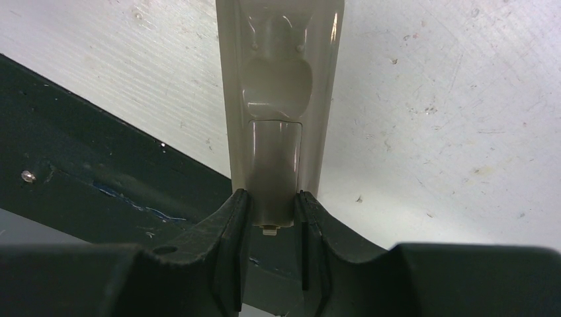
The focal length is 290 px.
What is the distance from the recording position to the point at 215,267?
6.1 cm

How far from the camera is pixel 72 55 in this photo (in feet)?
0.457

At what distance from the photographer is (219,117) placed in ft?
0.510

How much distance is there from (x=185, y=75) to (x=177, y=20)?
2.6 cm

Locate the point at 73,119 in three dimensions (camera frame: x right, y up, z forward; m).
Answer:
(-0.117, 0.022, 0.163)

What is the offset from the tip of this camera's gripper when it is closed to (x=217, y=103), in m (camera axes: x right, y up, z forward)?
(-0.029, 0.047, 0.001)

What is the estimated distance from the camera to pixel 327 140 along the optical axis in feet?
0.526

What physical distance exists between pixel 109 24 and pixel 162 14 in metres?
0.026

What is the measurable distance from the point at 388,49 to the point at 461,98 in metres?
0.046

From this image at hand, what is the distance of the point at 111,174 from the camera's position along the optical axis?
0.186 metres

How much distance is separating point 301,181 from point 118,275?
11.6cm

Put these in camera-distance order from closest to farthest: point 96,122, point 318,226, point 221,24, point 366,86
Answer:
point 318,226
point 221,24
point 366,86
point 96,122

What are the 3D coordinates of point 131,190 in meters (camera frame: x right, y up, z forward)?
(-0.100, -0.022, 0.194)

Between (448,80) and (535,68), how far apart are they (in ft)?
0.121

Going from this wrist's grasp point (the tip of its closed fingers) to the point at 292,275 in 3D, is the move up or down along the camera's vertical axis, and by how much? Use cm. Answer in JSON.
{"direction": "down", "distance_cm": 8.2}

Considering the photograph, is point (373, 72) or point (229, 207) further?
point (373, 72)

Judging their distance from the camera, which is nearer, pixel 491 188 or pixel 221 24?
pixel 221 24

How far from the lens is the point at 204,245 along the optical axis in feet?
0.245

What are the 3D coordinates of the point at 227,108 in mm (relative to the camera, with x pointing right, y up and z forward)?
(-24, 23, 133)

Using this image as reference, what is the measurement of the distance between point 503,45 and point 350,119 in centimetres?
7.2

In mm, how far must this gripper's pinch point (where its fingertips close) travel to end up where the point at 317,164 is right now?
28

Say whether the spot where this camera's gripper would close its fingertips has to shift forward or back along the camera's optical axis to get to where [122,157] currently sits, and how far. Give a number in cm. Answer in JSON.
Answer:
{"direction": "forward", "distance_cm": 2.8}

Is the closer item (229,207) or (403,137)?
(229,207)

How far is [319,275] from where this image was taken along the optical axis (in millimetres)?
66

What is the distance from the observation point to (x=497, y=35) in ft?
0.399

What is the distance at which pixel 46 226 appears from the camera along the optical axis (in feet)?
0.731

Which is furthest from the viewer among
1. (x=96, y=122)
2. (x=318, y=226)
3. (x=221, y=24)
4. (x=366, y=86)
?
(x=96, y=122)
